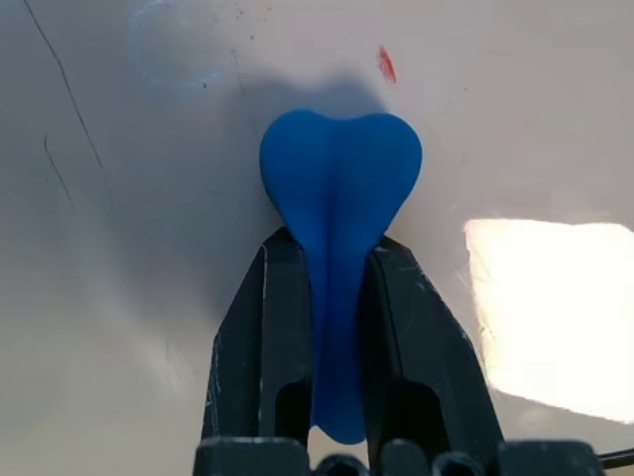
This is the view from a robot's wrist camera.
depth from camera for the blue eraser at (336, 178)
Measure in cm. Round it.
10
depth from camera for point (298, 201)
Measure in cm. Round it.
10
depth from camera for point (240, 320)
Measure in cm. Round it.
9
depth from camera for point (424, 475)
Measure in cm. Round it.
7
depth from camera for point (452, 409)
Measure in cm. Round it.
8
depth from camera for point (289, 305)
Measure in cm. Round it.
9
